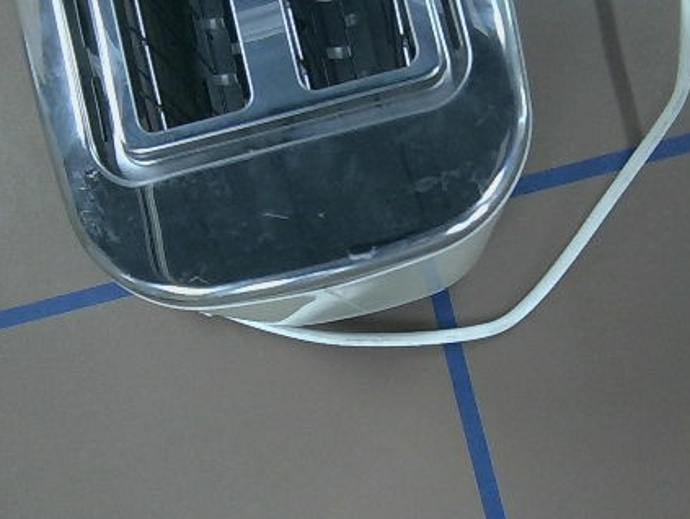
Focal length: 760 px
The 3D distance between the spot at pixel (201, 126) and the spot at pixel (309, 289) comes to 6.1 cm.
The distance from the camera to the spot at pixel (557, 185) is 40.9 cm.
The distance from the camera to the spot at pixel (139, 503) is 41.7 cm.
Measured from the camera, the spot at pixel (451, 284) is 39.1 cm away.
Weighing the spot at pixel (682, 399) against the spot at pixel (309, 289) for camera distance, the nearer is the spot at pixel (309, 289).
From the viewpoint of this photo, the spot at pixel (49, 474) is 42.5 cm away.
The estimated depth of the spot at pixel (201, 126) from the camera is 24.2 cm.
